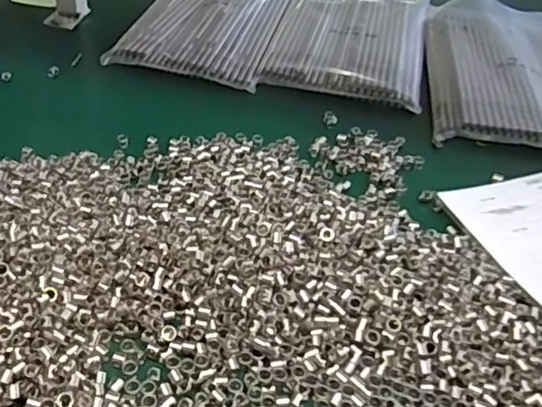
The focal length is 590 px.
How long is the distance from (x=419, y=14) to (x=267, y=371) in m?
0.61

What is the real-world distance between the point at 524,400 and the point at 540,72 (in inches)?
17.87

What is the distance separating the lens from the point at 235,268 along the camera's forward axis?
43.8 cm

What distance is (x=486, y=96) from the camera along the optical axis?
0.67 m

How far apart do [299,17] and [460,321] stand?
50.1 centimetres

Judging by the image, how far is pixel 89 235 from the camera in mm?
447

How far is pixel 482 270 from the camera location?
1.540ft

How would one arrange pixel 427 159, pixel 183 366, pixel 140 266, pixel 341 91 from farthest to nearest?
pixel 341 91 > pixel 427 159 > pixel 140 266 > pixel 183 366

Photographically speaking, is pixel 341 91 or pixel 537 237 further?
pixel 341 91

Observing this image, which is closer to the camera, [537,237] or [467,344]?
[467,344]

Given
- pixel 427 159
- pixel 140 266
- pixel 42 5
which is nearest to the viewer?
pixel 140 266

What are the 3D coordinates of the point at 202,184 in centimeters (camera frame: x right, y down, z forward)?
(-6.2, -1.7, 53.6)

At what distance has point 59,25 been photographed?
76.0cm

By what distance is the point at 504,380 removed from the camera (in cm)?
40.5

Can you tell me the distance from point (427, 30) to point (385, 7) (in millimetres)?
70

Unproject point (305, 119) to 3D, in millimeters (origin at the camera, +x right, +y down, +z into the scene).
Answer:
(36, -90, 642)

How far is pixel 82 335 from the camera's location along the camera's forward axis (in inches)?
15.75

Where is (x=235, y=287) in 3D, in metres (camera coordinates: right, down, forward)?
(-0.025, 0.060, 0.427)

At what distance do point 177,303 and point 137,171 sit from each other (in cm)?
16.5

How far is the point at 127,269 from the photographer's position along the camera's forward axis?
1.416ft

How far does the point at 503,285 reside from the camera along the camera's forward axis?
0.46 metres

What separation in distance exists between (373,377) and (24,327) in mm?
237

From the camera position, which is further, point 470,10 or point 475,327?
point 470,10
